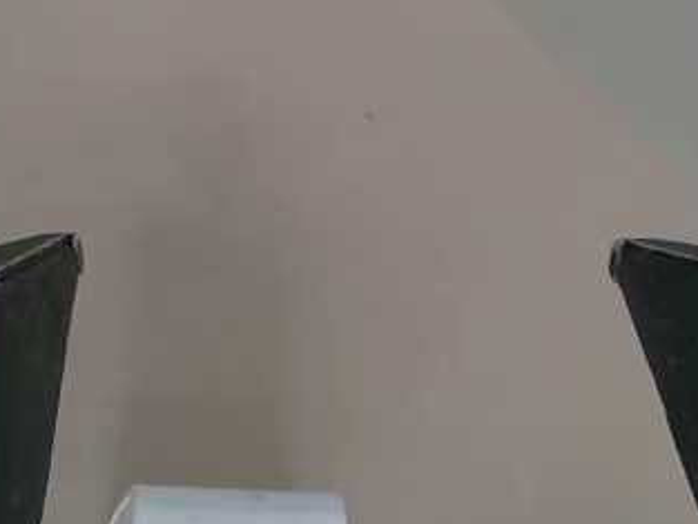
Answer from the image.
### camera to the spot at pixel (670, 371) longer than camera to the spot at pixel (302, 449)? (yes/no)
no

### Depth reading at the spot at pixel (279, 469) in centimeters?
19.6 cm

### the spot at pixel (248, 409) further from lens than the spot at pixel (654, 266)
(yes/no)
yes

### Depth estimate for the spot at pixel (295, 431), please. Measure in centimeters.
20.0 cm

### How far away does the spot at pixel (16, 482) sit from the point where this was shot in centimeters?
8.0 cm

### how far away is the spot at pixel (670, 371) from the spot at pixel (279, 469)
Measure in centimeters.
11.6 cm

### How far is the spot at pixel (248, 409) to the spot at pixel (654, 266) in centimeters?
12.0 cm

